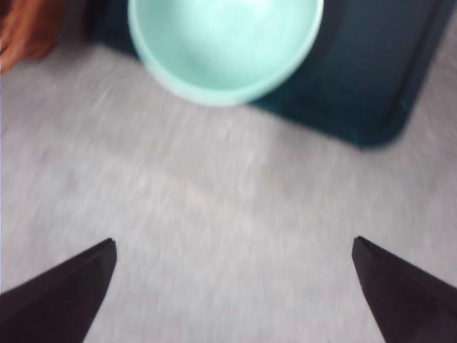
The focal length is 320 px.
Would the gripper have to move left or right to meet the bowl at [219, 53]?
A. left
B. right
Answer:
A. left
What's the approach distance from the fingertips to the bowl?
A. 76.4 cm
B. 35.3 cm
C. 16.3 cm
Answer:
C. 16.3 cm
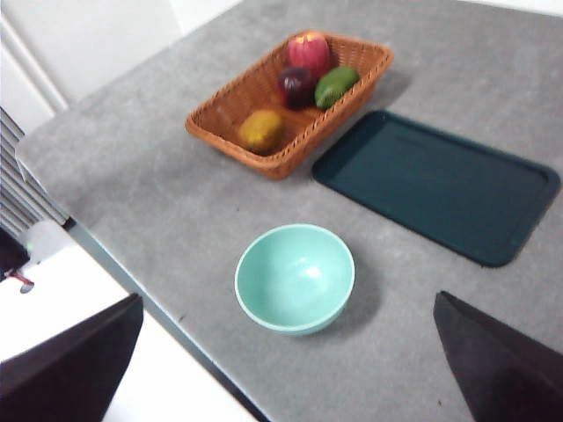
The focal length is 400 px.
What's the approach distance from the fingertips to the bowl at [294, 277]?
A. 28.1 cm
B. 17.7 cm
Answer:
A. 28.1 cm
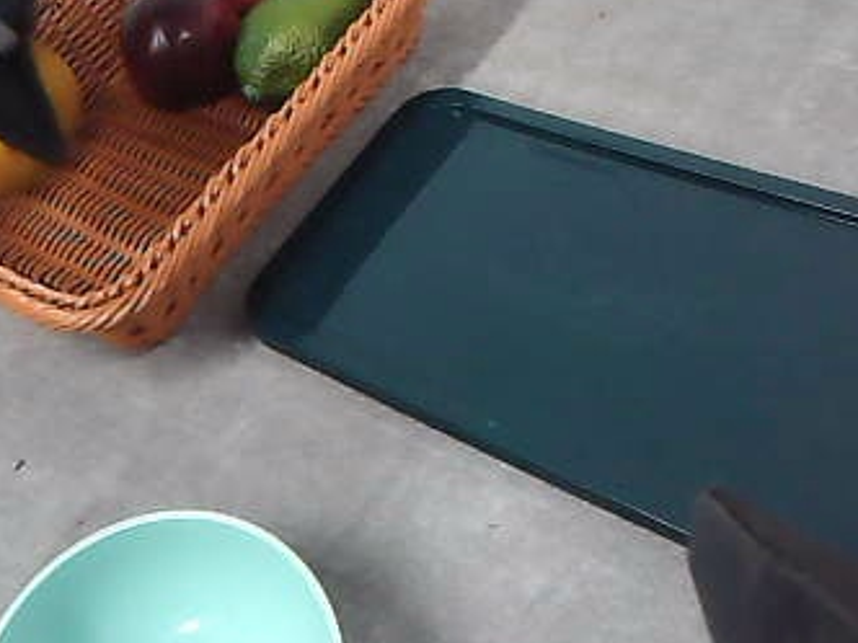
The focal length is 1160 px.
What's the approach distance from the fingertips to the dark green tray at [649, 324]?
A. 9.8 cm
B. 30.2 cm
C. 17.2 cm
D. 5.6 cm
Answer:
B. 30.2 cm
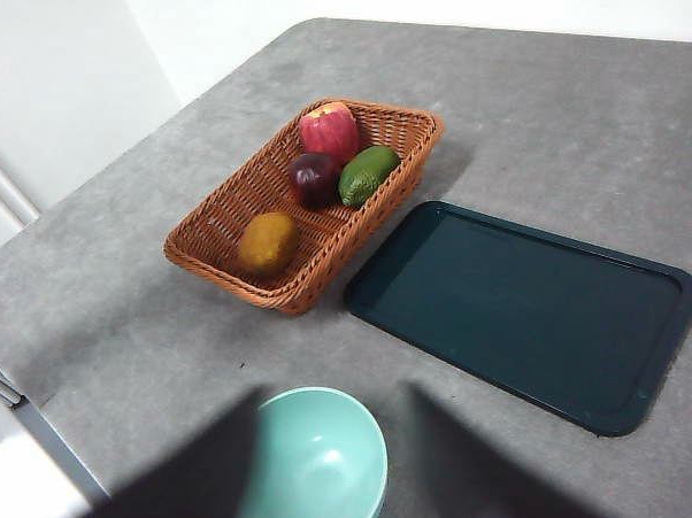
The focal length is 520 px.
What's the approach distance from the fingertips to the dark tray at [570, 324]?
A. 27.3 cm
B. 52.7 cm
Answer:
A. 27.3 cm
